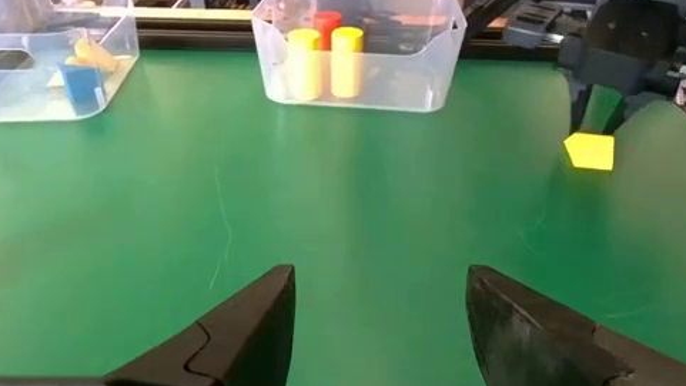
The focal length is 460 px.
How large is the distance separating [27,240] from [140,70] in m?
0.28

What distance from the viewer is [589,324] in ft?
0.24

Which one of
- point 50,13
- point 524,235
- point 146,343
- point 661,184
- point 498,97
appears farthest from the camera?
point 50,13

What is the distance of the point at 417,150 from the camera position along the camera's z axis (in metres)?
0.39

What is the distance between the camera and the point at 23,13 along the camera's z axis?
0.51 m

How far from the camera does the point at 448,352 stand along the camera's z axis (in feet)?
0.77

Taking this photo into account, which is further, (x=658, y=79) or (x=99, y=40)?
(x=99, y=40)

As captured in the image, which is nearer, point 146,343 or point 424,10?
point 146,343

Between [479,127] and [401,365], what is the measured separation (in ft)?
0.87

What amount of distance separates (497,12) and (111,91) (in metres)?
0.43

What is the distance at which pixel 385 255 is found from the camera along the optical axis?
0.956 ft

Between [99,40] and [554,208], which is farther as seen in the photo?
[99,40]

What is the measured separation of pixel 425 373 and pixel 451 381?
0.01 metres

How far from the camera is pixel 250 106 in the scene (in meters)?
0.45

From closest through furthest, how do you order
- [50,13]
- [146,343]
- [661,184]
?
1. [146,343]
2. [661,184]
3. [50,13]

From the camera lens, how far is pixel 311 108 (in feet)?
1.47

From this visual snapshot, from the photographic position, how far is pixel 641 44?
0.946 feet

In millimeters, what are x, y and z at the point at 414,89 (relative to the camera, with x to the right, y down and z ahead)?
(66, -96, 433)

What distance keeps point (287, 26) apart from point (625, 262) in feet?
1.34

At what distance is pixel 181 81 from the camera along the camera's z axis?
0.49 metres

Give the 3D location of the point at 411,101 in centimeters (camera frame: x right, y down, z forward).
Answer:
(6.5, -8.6, 44.0)

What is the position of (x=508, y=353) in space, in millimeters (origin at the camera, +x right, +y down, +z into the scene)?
(30, 30, 84)

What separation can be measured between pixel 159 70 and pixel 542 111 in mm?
410
